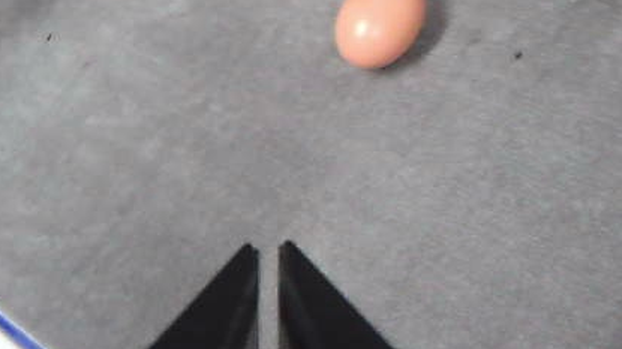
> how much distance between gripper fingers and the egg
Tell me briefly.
Approximately 25 centimeters.
